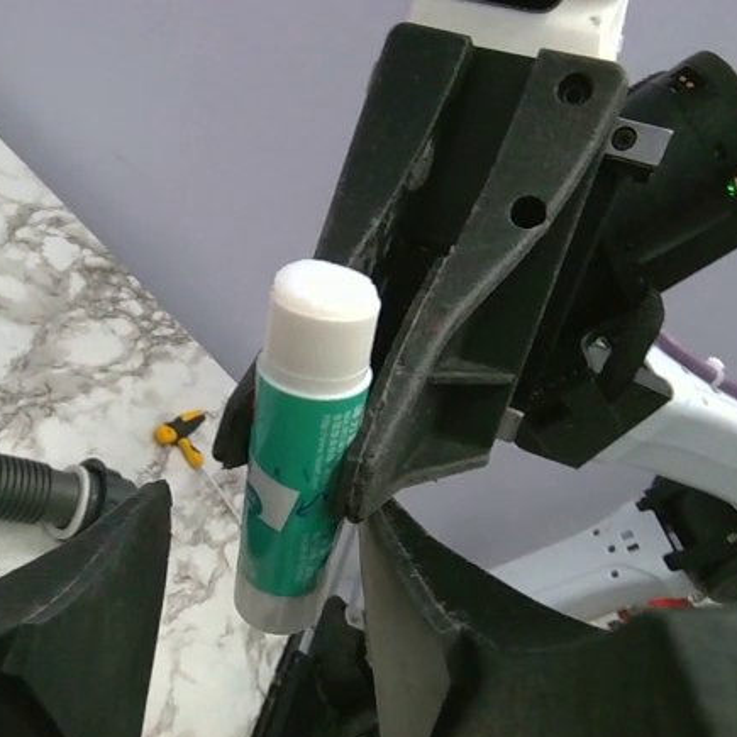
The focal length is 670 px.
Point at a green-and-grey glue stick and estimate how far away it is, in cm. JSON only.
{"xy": [324, 304], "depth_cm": 9.9}
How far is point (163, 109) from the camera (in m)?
0.724
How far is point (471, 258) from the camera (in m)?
0.141
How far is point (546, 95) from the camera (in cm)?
15.2
